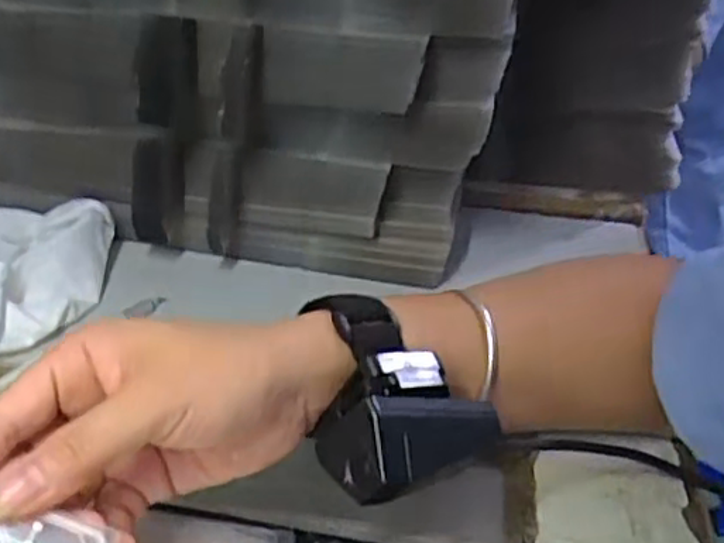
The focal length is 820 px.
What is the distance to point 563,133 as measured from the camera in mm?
592

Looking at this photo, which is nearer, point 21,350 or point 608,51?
point 21,350

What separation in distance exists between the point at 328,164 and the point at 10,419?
0.256 meters

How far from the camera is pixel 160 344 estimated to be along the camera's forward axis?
0.278 metres

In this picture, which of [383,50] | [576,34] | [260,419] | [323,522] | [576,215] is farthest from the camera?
[576,215]

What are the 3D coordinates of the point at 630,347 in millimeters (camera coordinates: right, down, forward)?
(116, 33, 362)

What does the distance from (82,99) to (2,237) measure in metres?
0.103

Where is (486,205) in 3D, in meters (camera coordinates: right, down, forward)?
(0.091, -0.048, 0.608)

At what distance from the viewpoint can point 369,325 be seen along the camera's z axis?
32.0 cm

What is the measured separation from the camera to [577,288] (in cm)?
38.1

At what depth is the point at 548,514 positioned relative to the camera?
0.360 m

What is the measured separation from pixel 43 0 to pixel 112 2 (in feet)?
0.153

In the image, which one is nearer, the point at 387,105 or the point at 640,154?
the point at 387,105

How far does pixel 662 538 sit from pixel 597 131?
12.96 inches

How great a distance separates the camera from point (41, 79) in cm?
47.8

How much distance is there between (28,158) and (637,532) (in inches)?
16.09

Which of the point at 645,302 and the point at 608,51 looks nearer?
the point at 645,302

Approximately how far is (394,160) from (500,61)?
0.080 meters

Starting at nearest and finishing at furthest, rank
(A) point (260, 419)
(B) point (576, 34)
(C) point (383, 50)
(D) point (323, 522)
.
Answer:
1. (A) point (260, 419)
2. (D) point (323, 522)
3. (C) point (383, 50)
4. (B) point (576, 34)

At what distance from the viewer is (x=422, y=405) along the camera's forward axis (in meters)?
0.291

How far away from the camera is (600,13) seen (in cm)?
51.5

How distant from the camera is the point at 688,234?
1.161 metres

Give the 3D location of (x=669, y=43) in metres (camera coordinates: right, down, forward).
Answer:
(0.205, -0.152, 0.562)
